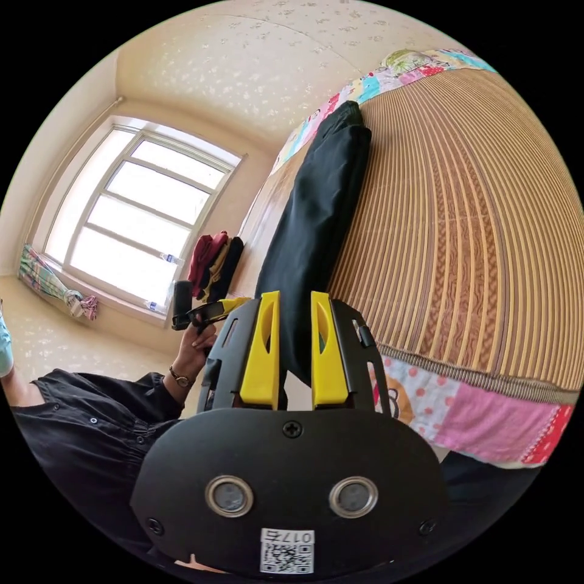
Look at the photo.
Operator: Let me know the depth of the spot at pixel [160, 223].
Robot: 50.1 inches
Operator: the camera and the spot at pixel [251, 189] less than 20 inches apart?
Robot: No
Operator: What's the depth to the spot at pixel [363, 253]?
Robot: 8.2 inches
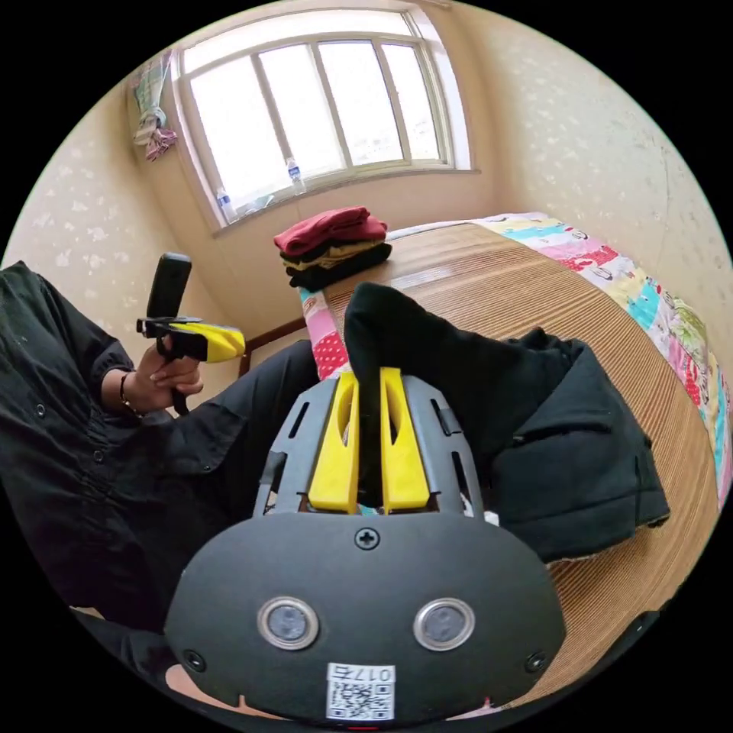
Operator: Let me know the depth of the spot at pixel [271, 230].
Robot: 42.0 inches
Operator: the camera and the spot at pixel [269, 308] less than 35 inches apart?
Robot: No
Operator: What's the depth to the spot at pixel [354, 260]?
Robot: 24.2 inches
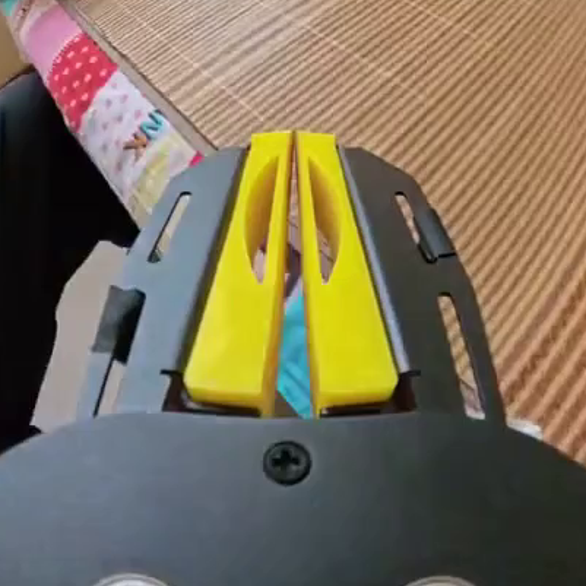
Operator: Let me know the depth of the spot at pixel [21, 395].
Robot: 14.3 inches
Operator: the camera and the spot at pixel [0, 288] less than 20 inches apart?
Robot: Yes
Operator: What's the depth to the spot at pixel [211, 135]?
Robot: 11.4 inches
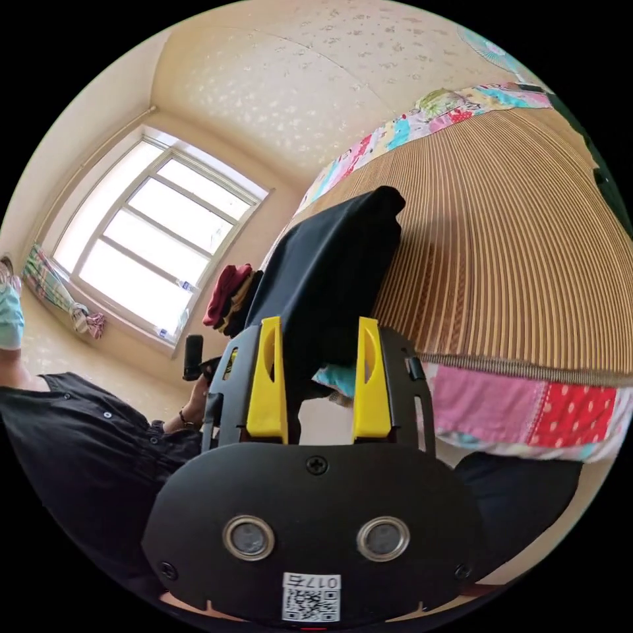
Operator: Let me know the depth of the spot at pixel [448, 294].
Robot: 7.3 inches
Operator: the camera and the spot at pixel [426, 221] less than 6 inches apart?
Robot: No
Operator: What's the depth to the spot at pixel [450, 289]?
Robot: 7.3 inches
